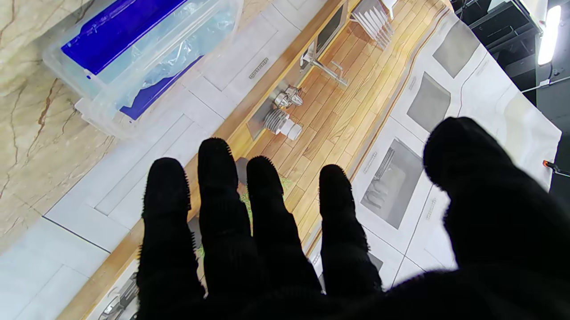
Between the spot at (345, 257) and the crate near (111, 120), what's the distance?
23.1 centimetres
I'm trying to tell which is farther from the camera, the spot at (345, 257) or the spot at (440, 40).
the spot at (440, 40)
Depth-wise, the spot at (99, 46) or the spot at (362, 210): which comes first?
the spot at (99, 46)
